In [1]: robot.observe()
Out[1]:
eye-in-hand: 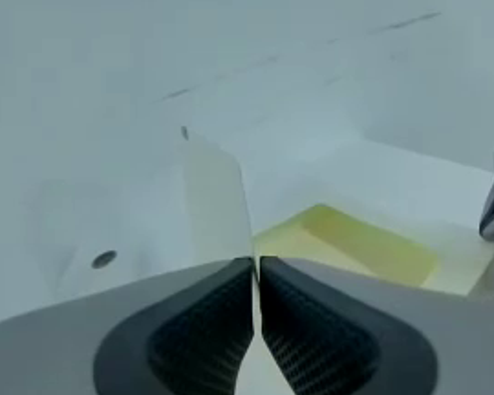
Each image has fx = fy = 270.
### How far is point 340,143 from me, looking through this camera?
About 80.5 cm.

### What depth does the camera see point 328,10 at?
About 65.6 cm.

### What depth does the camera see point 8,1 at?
About 46.7 cm.

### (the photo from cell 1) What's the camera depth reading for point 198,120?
About 69.2 cm.

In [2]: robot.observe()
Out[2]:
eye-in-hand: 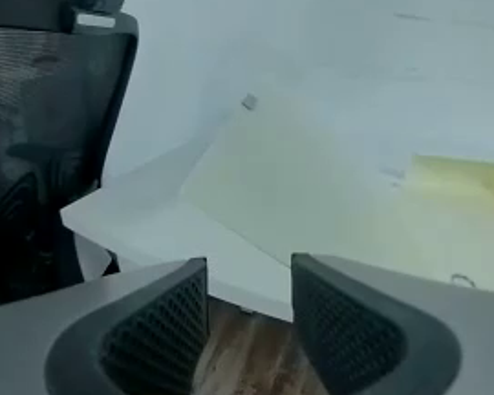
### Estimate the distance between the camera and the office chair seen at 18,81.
About 28.0 cm.

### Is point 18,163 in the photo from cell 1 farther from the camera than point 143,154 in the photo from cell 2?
No.

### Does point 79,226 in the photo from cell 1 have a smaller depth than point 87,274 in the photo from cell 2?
No.

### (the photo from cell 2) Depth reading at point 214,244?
About 30.1 cm.

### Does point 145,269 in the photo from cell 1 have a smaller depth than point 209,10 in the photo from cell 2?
Yes.

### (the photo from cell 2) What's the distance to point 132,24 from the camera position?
About 48.4 cm.

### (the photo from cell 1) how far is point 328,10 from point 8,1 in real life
About 90.8 cm.

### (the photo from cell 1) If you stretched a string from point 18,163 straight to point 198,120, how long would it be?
About 50.8 cm.

